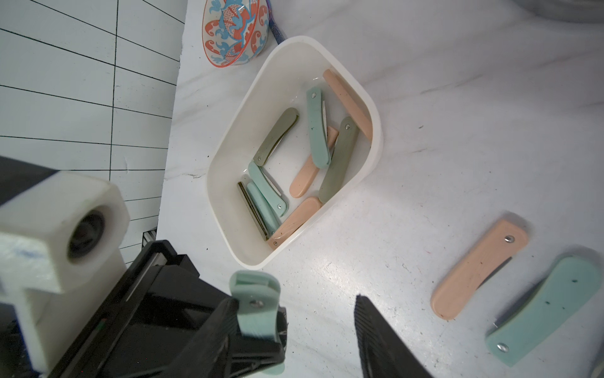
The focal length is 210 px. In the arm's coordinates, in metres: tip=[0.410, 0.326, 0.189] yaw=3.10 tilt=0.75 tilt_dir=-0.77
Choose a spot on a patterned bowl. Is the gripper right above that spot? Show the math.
Patterned bowl: pixel (236, 20)
Spot straight below the gripper: (382, 240)
Offset right in the picture ≈ -0.210 m
Offset up in the picture ≈ 0.299 m
Picture right, in the arm's axes = (cos(yaw), sin(yaw)) = (cos(3.10), sin(3.10)) = (-0.999, 0.042)
Picture up, in the arm's axes = (-sin(yaw), cos(yaw)) = (-0.042, -0.999)
Move = offset right · picture right + offset up · picture up = -0.210 · (-0.999, 0.042) + 0.299 · (-0.042, -0.999) = (0.197, -0.308) m
Target = tip + move = (0.410, 0.326) + (0.197, -0.308) = (0.607, 0.018) m
Distance to move = √(0.197² + (-0.308)²) = 0.366 m
Lined up (within 0.02 m)? 0.366 ≥ 0.02, so no
